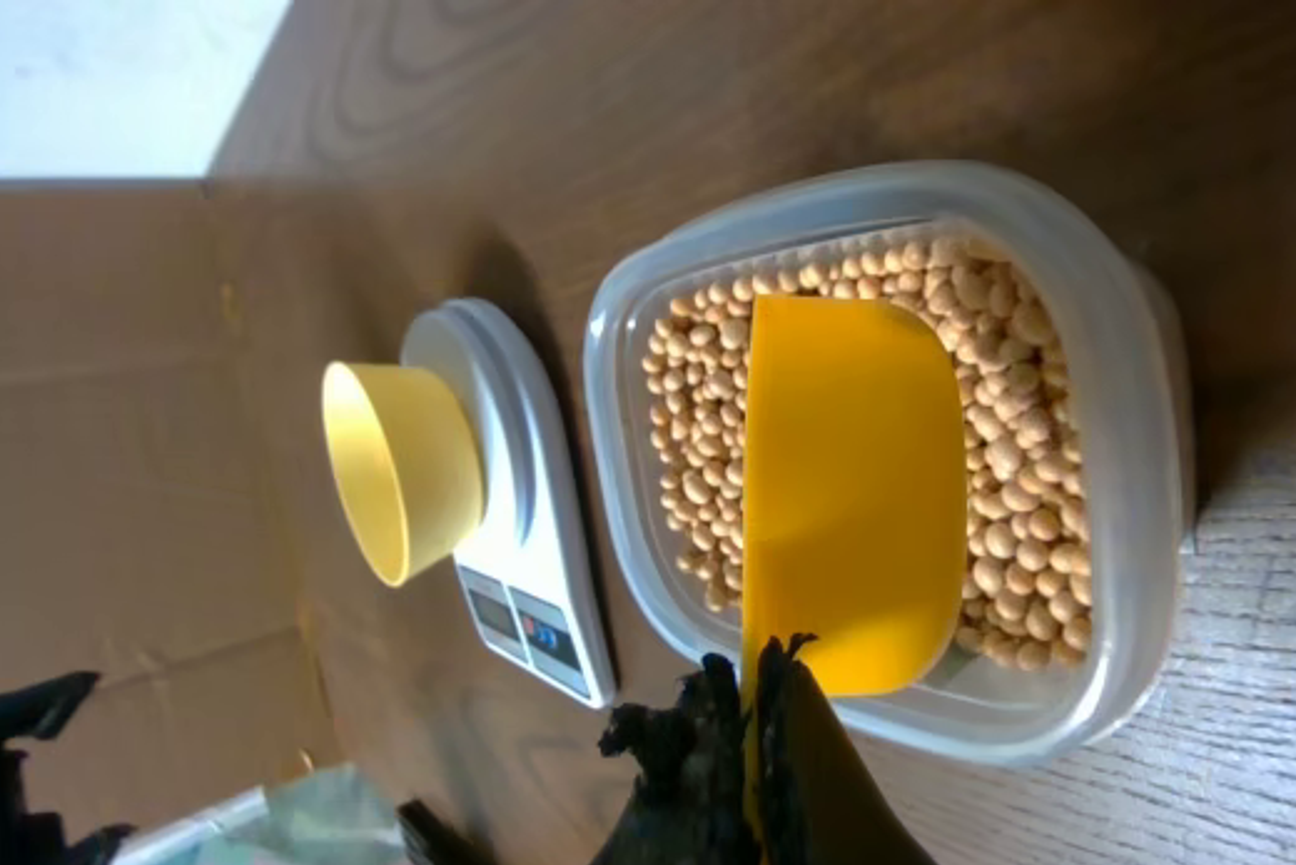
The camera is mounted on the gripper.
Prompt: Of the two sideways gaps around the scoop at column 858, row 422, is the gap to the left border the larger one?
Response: yes

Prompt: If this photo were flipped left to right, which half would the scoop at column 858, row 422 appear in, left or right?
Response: left

